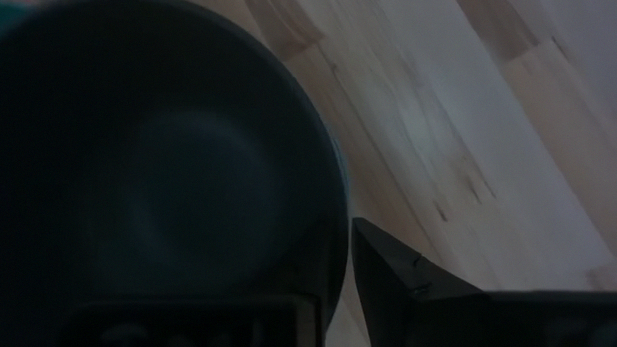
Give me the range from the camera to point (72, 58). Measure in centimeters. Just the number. 11.5
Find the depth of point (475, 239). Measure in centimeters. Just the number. 22.0
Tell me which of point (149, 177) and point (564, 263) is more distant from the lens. point (564, 263)
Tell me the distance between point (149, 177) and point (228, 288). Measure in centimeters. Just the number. 6.4
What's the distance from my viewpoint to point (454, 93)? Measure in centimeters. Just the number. 22.1
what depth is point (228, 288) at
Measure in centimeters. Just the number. 14.4
